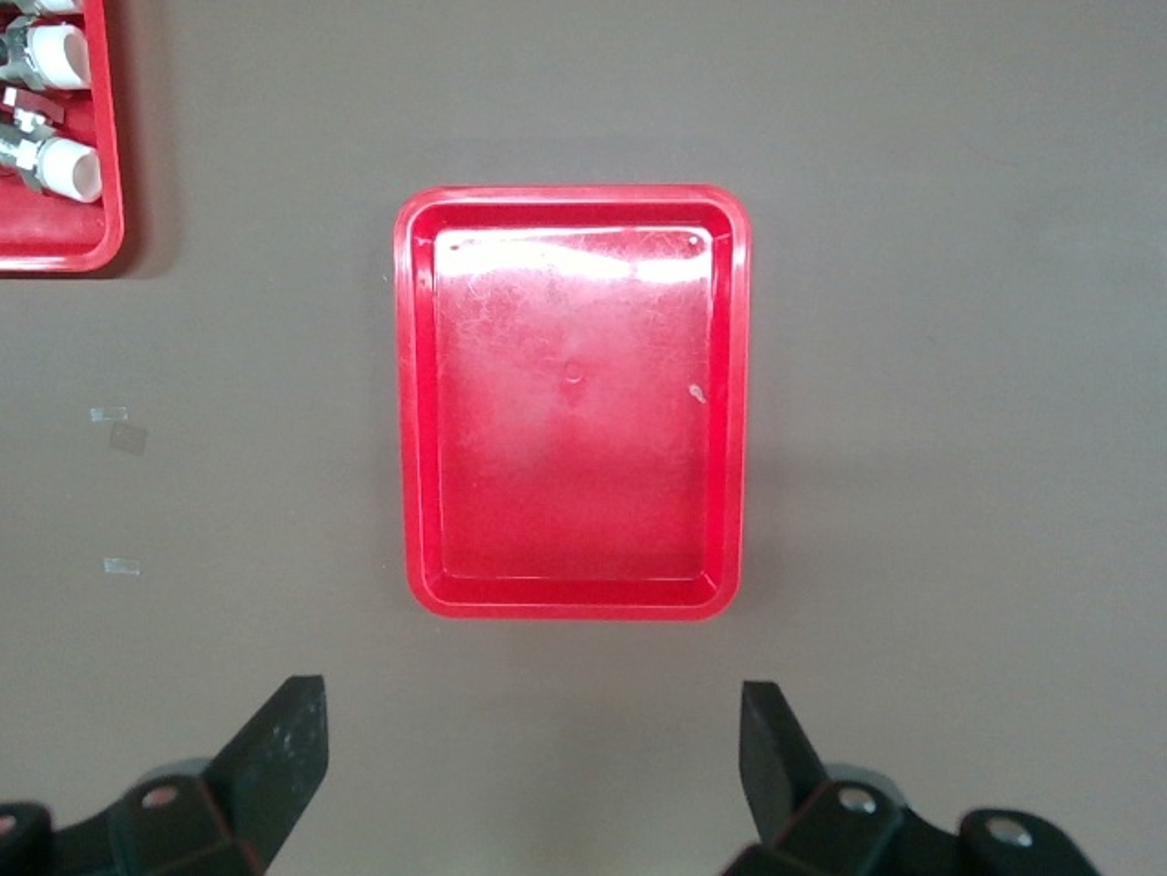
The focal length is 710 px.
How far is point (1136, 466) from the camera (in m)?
0.558
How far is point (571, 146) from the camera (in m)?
0.537
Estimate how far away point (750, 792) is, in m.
0.139
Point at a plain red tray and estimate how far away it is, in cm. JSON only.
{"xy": [573, 320], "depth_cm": 55.5}
